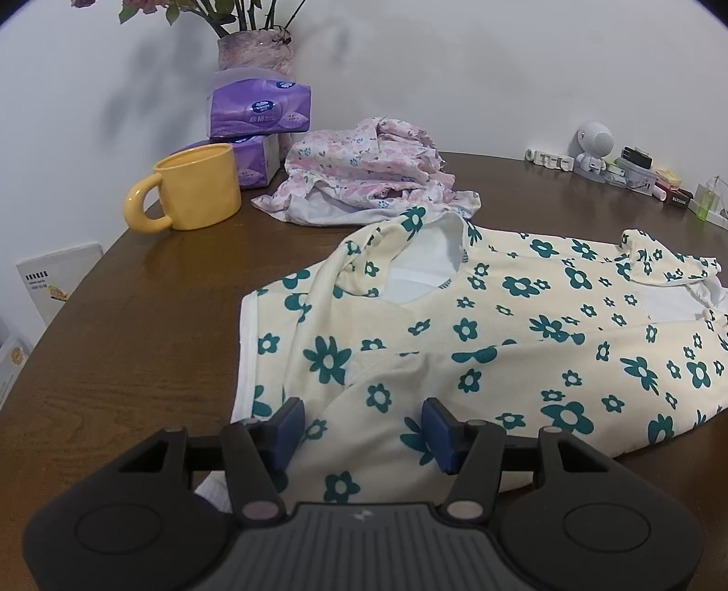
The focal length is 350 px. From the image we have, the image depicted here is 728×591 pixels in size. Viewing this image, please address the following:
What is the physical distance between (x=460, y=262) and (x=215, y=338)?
18.5 cm

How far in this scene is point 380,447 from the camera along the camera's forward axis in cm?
13.9

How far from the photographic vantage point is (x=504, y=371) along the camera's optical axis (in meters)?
0.17

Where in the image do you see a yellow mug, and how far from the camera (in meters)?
(196,188), 0.328 meters

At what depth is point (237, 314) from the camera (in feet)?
0.76

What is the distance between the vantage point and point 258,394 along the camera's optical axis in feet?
0.54

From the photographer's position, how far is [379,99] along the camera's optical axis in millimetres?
589

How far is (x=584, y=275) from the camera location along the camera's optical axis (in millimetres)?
261

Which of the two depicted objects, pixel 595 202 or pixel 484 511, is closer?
pixel 484 511

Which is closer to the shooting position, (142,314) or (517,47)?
(142,314)

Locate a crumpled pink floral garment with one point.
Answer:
[364, 175]

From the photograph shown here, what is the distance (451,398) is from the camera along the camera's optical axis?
6.33 inches

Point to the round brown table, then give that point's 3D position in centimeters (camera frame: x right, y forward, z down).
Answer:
(130, 339), at (-16.9, 21.1, 2.8)

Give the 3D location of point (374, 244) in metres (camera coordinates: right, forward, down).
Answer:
(0.008, 0.247, -0.036)

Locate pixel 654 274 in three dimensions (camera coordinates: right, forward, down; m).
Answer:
(0.308, 0.274, -0.032)

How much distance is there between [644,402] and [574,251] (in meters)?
0.18

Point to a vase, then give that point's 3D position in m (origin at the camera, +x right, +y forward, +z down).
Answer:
[254, 50], at (-0.164, 0.417, -0.381)

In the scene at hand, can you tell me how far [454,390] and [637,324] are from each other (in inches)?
7.33

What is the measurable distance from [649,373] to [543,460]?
0.17 m

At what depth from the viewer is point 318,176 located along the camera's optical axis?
0.37 meters

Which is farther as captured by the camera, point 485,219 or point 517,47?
point 517,47
